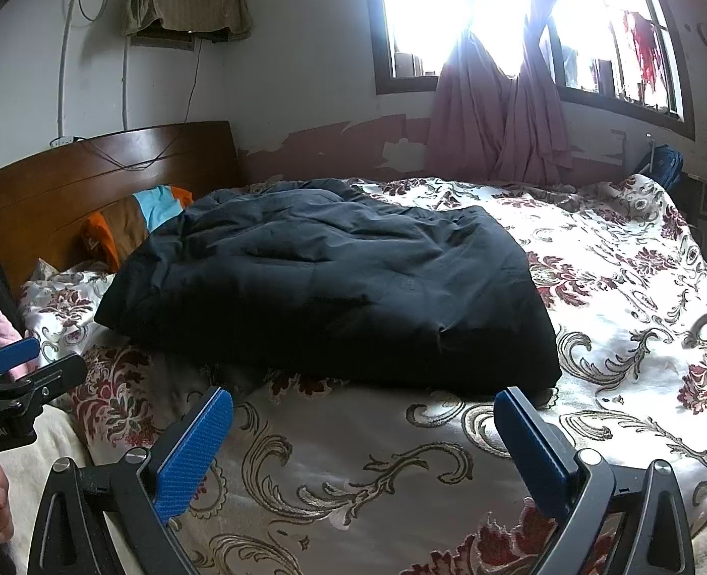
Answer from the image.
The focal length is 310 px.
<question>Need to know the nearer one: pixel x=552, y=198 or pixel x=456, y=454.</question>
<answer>Pixel x=456, y=454.</answer>
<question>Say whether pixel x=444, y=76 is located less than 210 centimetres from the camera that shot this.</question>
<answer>Yes.</answer>
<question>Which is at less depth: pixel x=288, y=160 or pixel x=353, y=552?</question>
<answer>Pixel x=353, y=552.</answer>
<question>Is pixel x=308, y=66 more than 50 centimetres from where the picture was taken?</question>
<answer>Yes.</answer>
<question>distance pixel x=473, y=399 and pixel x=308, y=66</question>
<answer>166.5 centimetres.</answer>
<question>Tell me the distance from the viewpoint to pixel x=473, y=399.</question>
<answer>20.8 centimetres.</answer>
